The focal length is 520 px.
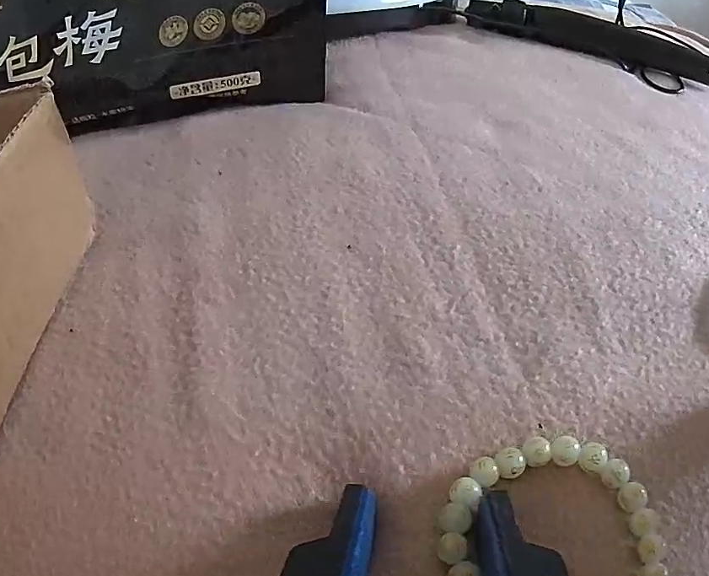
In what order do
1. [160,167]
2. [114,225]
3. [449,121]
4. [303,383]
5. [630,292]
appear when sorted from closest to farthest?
1. [303,383]
2. [630,292]
3. [114,225]
4. [160,167]
5. [449,121]

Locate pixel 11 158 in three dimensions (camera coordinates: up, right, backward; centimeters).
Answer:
(4.0, -9.7, -12.0)

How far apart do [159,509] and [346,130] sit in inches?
7.15

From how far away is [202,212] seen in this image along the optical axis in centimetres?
19.4

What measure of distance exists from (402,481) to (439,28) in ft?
1.142

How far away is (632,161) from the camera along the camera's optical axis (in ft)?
0.756

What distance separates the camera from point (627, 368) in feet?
0.462

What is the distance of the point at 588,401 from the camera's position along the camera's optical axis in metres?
0.133

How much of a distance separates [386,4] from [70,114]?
21.5cm

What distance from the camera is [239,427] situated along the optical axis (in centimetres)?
13.0

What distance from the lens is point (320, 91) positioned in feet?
0.857

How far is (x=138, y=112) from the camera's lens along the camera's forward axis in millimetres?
251

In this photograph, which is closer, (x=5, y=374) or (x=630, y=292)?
(x=5, y=374)

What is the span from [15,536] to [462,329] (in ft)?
0.468

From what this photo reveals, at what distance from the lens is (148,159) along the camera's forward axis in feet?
0.738

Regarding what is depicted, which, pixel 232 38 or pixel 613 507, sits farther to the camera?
pixel 232 38

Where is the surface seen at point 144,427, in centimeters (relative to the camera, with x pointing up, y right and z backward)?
(-3.6, -5.8, -12.9)

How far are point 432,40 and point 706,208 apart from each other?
8.66 inches

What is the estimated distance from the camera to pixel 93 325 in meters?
0.155

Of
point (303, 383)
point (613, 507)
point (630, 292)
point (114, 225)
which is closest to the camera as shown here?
point (613, 507)

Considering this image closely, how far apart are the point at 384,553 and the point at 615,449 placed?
0.068 m

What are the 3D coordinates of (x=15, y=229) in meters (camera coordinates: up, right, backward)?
(0.021, -0.099, -0.128)
